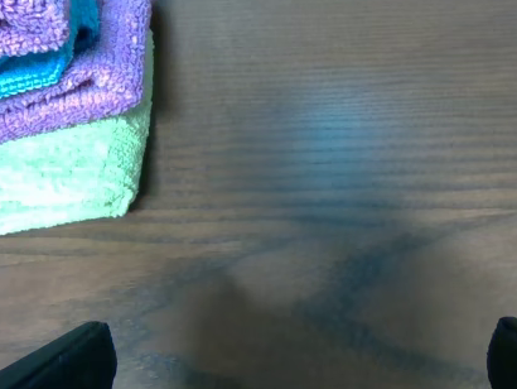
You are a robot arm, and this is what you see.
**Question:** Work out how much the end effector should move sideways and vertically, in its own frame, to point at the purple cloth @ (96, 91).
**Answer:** Left by 8.2cm, then up by 3.6cm

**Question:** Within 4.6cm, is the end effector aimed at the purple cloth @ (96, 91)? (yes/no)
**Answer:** No

